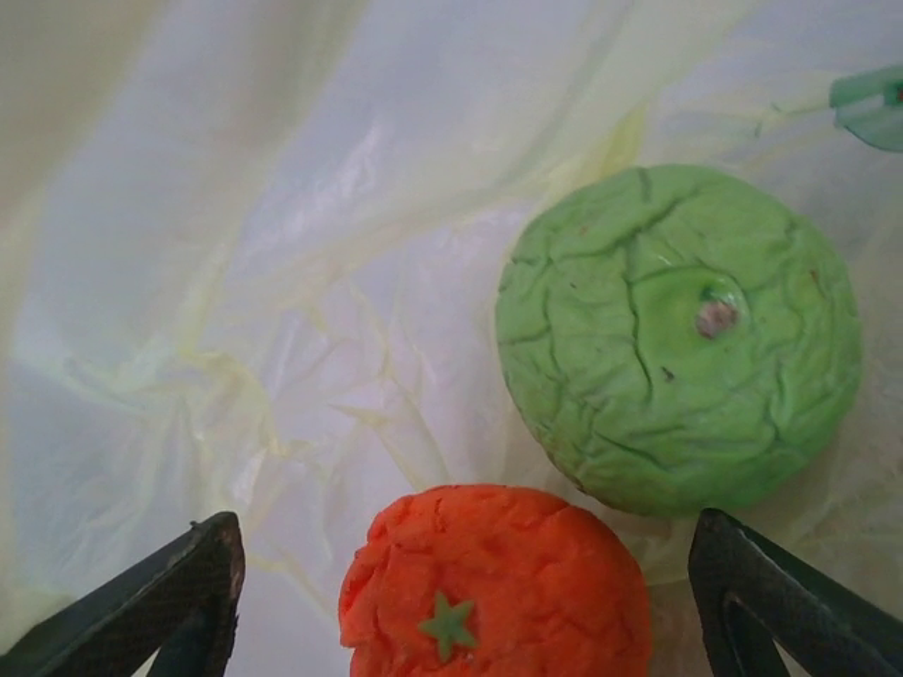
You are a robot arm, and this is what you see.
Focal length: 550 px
Would moving the orange fruit at (494, 586) a bit to the right, as the camera sees it, bring it sideways closer to the green fruit at (677, 339)?
yes
If the image's left-right axis were kept as is, which side of the green fruit at (677, 339) would the orange fruit at (494, 586) be on: left or right?
left
If fog creeps into the image from the bottom edge, which of the green fruit at (677, 339) or the orange fruit at (494, 586) is swallowed first?
the orange fruit
